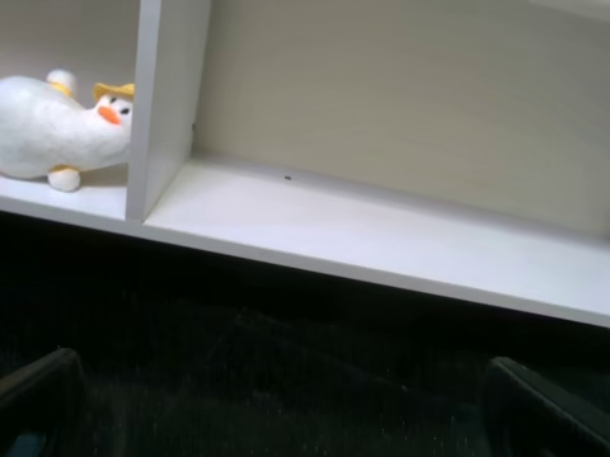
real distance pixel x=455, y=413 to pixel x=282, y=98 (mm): 345
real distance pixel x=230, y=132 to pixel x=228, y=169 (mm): 56
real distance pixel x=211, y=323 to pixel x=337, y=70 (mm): 290
